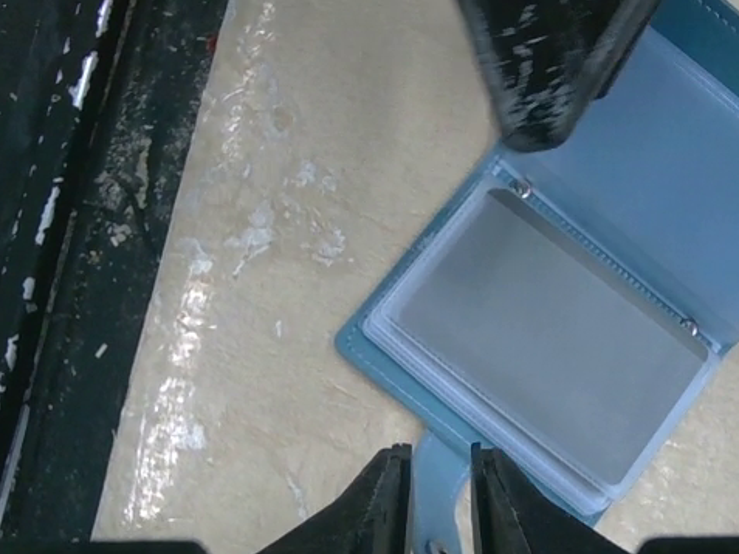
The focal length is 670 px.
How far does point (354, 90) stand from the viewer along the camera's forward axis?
0.231 meters

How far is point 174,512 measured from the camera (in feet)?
0.725

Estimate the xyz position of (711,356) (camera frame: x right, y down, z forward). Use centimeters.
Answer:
(11.0, 2.5, 20.3)

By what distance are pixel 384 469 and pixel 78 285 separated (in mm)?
169

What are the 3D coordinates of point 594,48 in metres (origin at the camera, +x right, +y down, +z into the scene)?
(0.040, -0.041, 0.118)

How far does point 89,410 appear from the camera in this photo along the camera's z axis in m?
0.242

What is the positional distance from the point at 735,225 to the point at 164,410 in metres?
0.186

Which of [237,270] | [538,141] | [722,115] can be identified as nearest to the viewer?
[538,141]

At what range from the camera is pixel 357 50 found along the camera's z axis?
0.233m

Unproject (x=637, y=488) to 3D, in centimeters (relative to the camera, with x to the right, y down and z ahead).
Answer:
(8.9, 7.0, 21.1)

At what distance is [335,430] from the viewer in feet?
0.722

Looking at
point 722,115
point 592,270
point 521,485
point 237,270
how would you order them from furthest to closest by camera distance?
1. point 237,270
2. point 592,270
3. point 722,115
4. point 521,485

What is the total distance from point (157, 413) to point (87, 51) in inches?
4.74

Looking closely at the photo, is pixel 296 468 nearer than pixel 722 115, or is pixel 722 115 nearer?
pixel 722 115

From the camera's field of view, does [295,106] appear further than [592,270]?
Yes

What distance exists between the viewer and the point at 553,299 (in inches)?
8.07

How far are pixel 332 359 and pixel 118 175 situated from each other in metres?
0.103

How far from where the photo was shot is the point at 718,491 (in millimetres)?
209

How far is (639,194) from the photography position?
0.645 ft

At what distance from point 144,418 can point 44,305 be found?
2.05 inches

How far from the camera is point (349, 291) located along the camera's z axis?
8.84 inches

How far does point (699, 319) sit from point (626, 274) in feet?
0.092
